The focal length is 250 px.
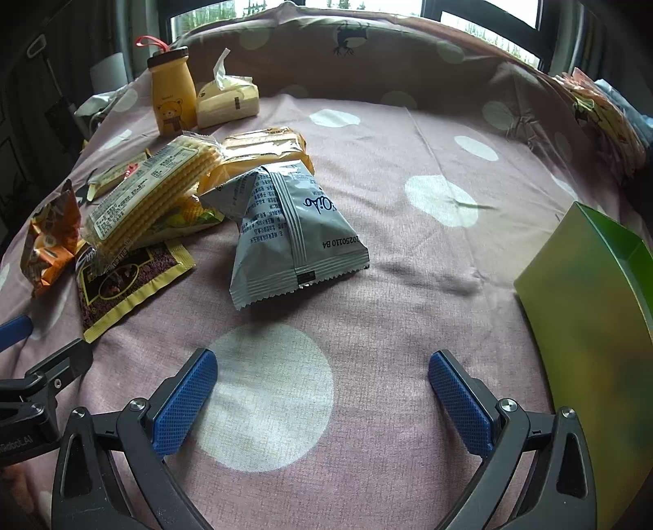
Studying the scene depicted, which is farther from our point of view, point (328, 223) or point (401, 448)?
point (328, 223)

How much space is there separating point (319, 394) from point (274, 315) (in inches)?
1.72

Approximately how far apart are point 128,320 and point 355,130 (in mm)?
288

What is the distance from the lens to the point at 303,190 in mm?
120

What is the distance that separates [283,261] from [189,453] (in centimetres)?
9.7

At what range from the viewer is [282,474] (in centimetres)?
7.4

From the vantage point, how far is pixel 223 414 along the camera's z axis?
0.09 m

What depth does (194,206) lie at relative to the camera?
0.14 m

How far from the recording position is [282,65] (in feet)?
1.16

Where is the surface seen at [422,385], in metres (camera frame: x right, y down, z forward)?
(0.043, 0.047, 0.098)

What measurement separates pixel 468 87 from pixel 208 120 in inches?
18.54

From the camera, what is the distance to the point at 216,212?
0.15 metres

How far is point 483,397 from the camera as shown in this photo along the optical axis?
2.67 inches

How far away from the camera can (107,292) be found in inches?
4.37

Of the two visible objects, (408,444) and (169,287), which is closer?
(408,444)

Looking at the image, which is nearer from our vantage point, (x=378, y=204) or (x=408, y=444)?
(x=408, y=444)

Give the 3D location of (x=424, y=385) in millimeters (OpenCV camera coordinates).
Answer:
(44, 47, 98)

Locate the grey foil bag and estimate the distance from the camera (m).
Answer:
[286,228], 0.112 m

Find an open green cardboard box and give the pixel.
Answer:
(588, 326)
